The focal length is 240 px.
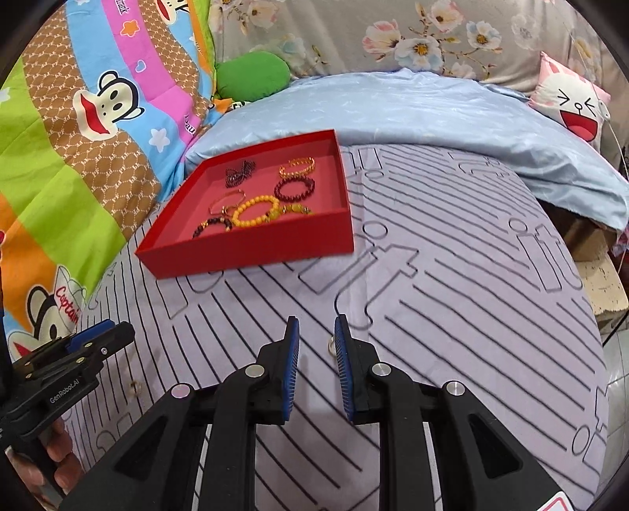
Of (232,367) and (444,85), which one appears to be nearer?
(232,367)

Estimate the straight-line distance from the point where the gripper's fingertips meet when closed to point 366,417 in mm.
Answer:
67

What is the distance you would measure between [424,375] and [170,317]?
239 mm

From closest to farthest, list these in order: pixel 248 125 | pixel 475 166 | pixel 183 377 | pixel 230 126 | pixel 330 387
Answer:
pixel 330 387 < pixel 183 377 < pixel 475 166 < pixel 248 125 < pixel 230 126

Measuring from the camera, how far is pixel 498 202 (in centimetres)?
23.6

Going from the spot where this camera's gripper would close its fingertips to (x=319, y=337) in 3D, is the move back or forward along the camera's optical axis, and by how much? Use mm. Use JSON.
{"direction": "forward", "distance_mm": 49}

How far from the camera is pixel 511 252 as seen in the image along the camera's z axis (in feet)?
0.607

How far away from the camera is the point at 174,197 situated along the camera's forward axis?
0.300m

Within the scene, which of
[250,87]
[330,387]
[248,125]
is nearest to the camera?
[330,387]

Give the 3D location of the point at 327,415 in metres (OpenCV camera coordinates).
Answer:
(0.008, 0.099, 0.138)

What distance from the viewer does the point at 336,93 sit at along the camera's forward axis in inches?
24.94

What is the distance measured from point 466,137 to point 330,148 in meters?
0.249

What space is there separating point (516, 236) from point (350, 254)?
0.189 metres

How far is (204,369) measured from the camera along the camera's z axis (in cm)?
17.5

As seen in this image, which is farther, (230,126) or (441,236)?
(230,126)

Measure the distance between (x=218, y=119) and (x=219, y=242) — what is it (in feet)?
2.367

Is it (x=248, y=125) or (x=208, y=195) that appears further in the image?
(x=248, y=125)

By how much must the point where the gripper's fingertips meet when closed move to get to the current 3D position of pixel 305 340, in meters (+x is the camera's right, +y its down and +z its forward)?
(-0.009, 0.021, 0.050)

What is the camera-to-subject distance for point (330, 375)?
158 mm

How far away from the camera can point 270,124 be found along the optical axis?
18.60 inches

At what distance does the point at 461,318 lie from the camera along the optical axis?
160 millimetres

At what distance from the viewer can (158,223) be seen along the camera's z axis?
0.265 metres

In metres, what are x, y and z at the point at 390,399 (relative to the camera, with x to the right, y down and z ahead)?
(0.022, 0.040, 0.062)

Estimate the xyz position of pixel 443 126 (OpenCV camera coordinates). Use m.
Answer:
(0.235, -0.254, 0.352)

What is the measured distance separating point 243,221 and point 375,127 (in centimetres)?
28.5

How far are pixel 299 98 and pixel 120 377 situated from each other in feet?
2.724

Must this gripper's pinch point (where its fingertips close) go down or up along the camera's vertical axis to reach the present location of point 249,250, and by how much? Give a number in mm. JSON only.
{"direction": "up", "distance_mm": 50}
